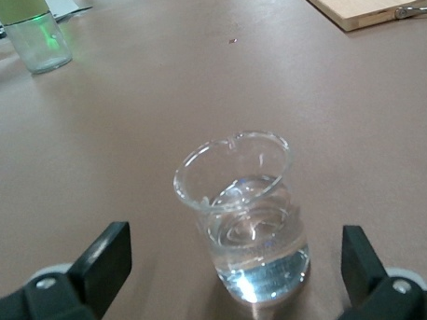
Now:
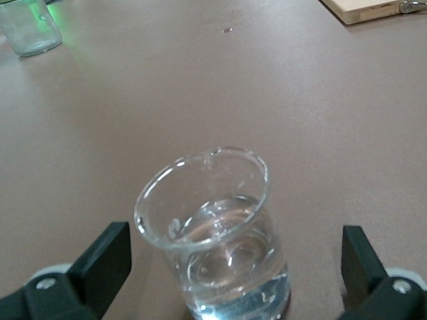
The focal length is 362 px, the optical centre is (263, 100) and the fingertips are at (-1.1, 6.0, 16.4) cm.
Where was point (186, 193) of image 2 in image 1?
[214, 174]
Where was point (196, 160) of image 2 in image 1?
[221, 144]
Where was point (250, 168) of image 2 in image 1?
[273, 149]
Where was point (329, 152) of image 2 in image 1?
[337, 143]
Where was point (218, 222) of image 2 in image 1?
[245, 197]
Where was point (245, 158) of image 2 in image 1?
[268, 139]
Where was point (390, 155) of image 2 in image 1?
[393, 142]
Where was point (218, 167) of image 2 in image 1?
[242, 150]
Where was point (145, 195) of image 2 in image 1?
[182, 169]
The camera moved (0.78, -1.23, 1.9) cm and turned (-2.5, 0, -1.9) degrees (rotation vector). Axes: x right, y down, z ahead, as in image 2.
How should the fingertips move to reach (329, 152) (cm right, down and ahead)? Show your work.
Same point in image 1: (337, 143)
Lens distortion: small
With the camera's turn undone = (337, 143) rotated by (2.5, 0, 1.9) degrees = (335, 129)
Disparity in y = 129 - 152 = -23 px
Pixels from centre = 129 - 100 = 29 px
Depth = (focal length · move down - pixels from centre · move ahead) / disparity = (362 · (-1.23) - 29 · 1.9) / (-23) = (-445.26 - 55.1) / (-23) = -500.36 / (-23) = 21.8 cm
Right of the camera = (x - centre x) · depth / focal length = (329 - 263) · 21.8 / 362 = 4.0 cm
Down from the camera = (y - centre y) · depth / focal length = (152 - 100) · 21.8 / 362 = 3.1 cm
Offset = (right, down, depth) - fingertips = (4.0, 3.1, 21.8) - (-1.1, 6.0, 16.4) = (5.1, -2.9, 5.4) cm
Would closing now pinch that exact spot? no
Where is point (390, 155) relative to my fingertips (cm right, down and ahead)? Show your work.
Same point in image 1: (393, 142)
Lens distortion: small
With the camera's turn undone = (393, 142) rotated by (2.5, 0, 1.9) degrees = (391, 130)
Disparity in y = 130 - 155 = -25 px
Pixels from centre = 130 - 100 = 30 px
Depth = (focal length · move down - pixels from centre · move ahead) / disparity = (362 · (-1.23) - 30 · 1.9) / (-25) = (-445.26 - 57) / (-25) = -502.26 / (-25) = 20.1 cm
Right of the camera = (x - centre x) · depth / focal length = (390 - 263) · 20.1 / 362 = 7.1 cm
Down from the camera = (y - centre y) · depth / focal length = (155 - 100) · 20.1 / 362 = 3.1 cm
Offset = (right, down, depth) - fingertips = (7.1, 3.1, 20.1) - (-1.1, 6.0, 16.4) = (8.2, -2.9, 3.7) cm
Would closing now pinch that exact spot? no
